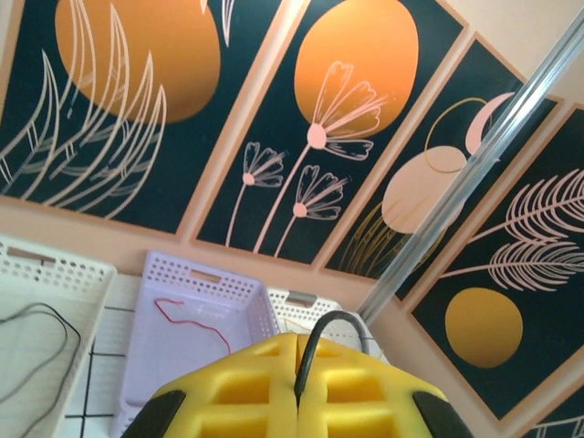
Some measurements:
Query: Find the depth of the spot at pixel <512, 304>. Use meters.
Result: About 0.780m.
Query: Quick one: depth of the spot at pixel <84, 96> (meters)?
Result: About 0.542m.
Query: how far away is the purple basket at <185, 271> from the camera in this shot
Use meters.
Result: About 0.732m.
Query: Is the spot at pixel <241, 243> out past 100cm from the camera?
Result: No.
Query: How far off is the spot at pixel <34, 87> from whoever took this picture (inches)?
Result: About 20.3in.
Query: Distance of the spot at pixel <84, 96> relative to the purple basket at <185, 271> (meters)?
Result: About 0.362m.
